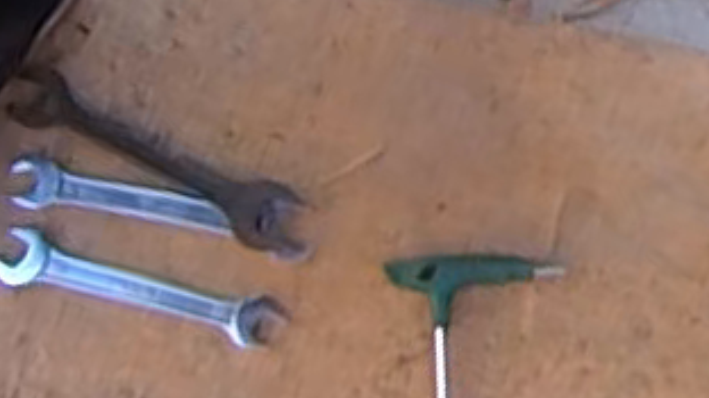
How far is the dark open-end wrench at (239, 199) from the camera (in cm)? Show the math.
Edges: (18, 101), (307, 247)
Physical span parallel to the image plane ≈ 17.0 cm
Span in the image = √((307 − 18)² + (247 − 101)²) = 324 px
Focal length ≈ 1320 px
Depth = focal length × physical span ÷ span in the image = 1320 × 17.0 ÷ 324 = 69.3 cm
